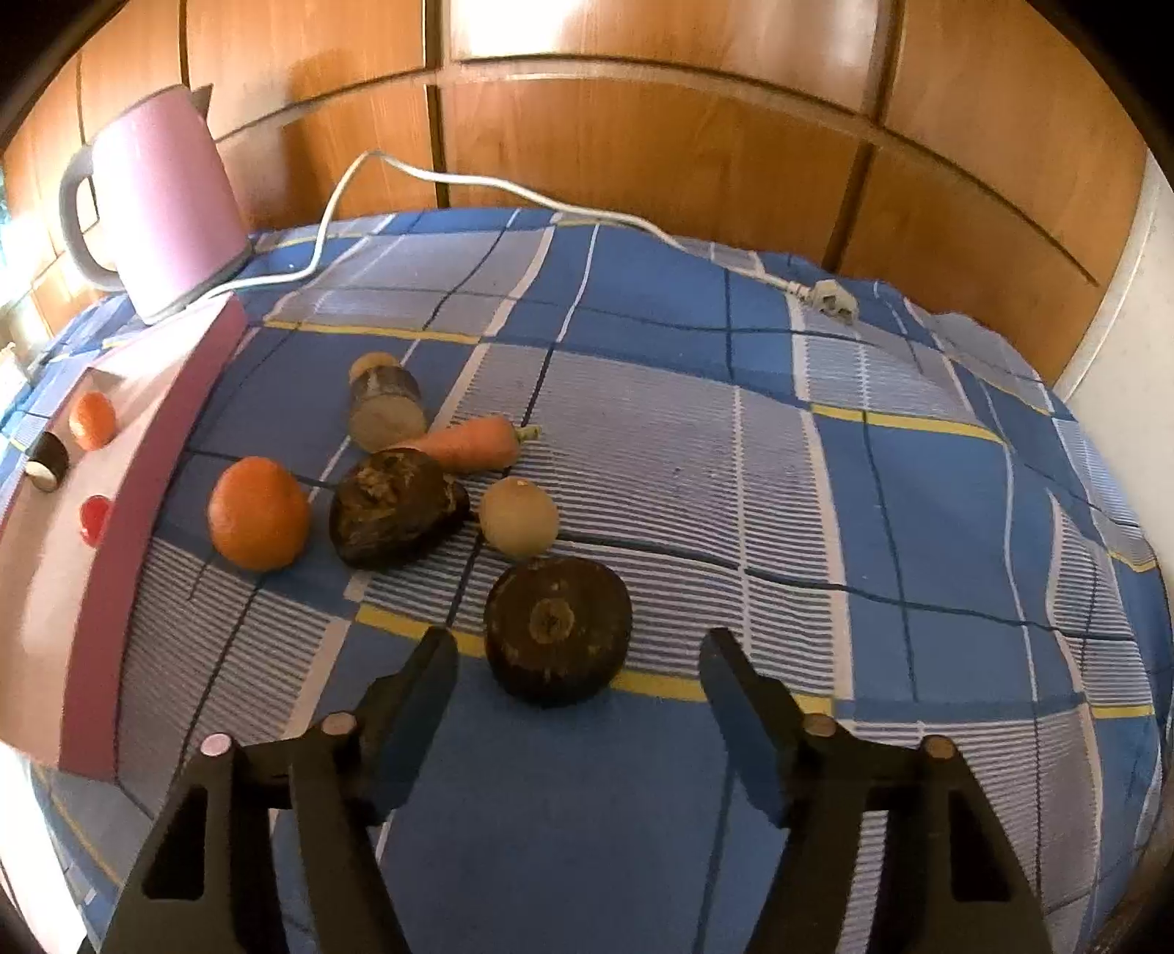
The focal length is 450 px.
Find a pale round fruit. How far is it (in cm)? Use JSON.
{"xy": [519, 514], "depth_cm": 13.9}
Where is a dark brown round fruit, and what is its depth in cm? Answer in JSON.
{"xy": [560, 614], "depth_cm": 11.6}
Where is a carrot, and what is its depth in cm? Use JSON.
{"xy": [475, 445], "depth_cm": 15.9}
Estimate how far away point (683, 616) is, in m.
0.140
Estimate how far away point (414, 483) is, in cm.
13.7
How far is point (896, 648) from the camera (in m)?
0.133
